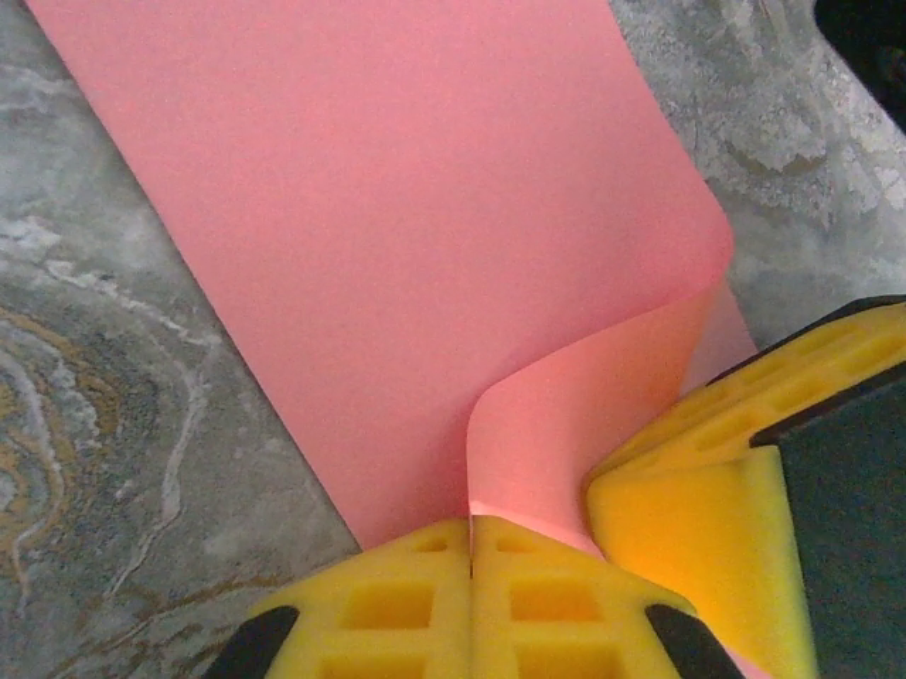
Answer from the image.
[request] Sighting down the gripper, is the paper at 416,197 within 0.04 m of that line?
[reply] No.
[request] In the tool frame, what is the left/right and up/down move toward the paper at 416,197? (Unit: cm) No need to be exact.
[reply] Shift 1 cm to the left and 5 cm up.
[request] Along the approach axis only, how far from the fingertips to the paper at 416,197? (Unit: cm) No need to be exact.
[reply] 3 cm in the pointing direction.
